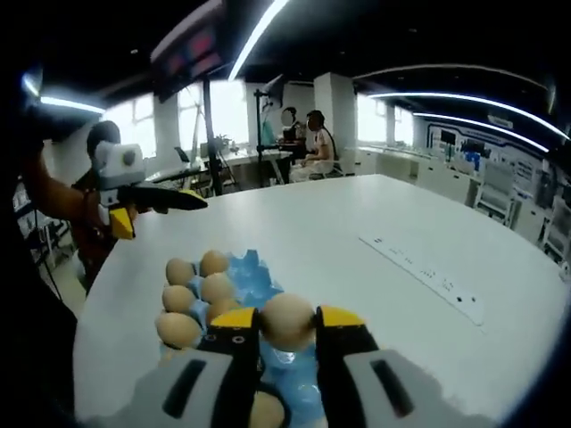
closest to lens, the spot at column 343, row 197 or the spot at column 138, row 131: spot at column 343, row 197
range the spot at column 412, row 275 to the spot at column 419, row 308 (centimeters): 7.1
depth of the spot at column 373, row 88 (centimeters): 384.6
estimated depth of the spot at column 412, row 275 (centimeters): 24.2
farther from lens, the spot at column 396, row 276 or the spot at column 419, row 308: spot at column 396, row 276
